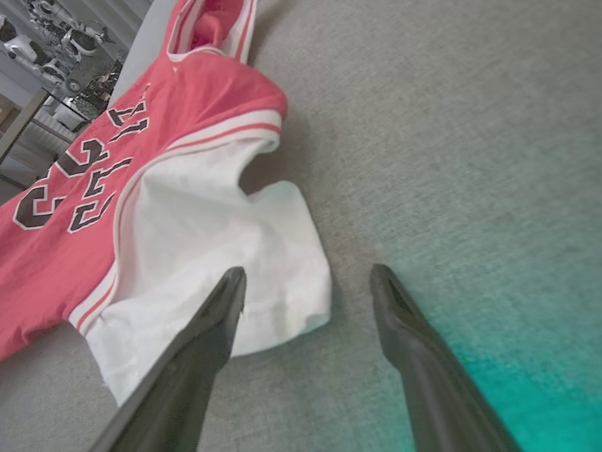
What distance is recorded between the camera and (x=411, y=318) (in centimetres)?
7.9

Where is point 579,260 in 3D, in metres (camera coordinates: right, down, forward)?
(0.069, 0.008, 0.074)

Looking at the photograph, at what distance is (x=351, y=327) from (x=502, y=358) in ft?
0.135

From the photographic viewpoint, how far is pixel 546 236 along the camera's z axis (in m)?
0.079

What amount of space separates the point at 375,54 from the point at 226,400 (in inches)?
6.28

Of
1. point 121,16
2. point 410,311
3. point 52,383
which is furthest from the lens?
point 121,16

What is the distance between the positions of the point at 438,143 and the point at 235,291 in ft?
0.277

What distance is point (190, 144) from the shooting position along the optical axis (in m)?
0.134

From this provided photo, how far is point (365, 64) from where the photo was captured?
14.7cm

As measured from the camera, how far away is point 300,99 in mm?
163

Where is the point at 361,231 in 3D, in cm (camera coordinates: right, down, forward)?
(2.1, 0.2, 10.9)

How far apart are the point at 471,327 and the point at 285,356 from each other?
5.9 centimetres

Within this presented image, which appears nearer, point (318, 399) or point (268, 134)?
point (318, 399)

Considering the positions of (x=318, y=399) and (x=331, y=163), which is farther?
(x=331, y=163)

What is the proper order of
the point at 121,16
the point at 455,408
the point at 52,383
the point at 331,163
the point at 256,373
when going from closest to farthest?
the point at 455,408, the point at 256,373, the point at 331,163, the point at 52,383, the point at 121,16

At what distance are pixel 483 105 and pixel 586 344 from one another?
0.256 feet

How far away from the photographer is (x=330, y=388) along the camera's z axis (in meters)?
0.091

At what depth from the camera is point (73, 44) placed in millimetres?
2728

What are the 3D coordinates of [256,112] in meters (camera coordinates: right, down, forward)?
(-0.018, -0.046, 0.130)

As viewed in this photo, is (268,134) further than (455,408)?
Yes

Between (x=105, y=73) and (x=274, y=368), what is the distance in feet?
11.692

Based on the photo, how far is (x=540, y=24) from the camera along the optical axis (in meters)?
0.107

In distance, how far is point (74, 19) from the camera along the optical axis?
105.40 inches
